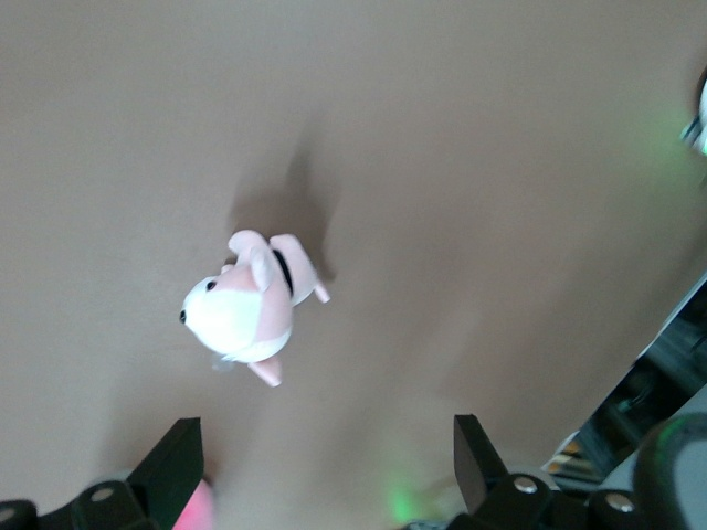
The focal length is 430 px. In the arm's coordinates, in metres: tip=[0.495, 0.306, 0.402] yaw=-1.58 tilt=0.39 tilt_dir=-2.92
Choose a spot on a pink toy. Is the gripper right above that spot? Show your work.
Pink toy: pixel (236, 311)
Where the gripper would land: (310, 157)
Gap right in the picture ≈ -0.083 m
Gap up in the picture ≈ -0.112 m
Picture right, in the arm's axes = (cos(yaw), sin(yaw)) = (cos(-1.58), sin(-1.58)) = (-0.009, -1.000)
Picture up, in the arm's axes = (-sin(yaw), cos(yaw)) = (1.000, -0.009)
Move = gap right · picture right + gap up · picture up = -0.083 · (-0.009, -1.000) + (-0.112) · (1.000, -0.009) = (-0.111, 0.084) m
Target = tip + move = (0.495, 0.306) + (-0.111, 0.084) = (0.384, 0.390) m
Distance to move = √((-0.111)² + 0.084²) = 0.139 m
Lined up (within 0.02 m)? 0.139 ≥ 0.02, so no
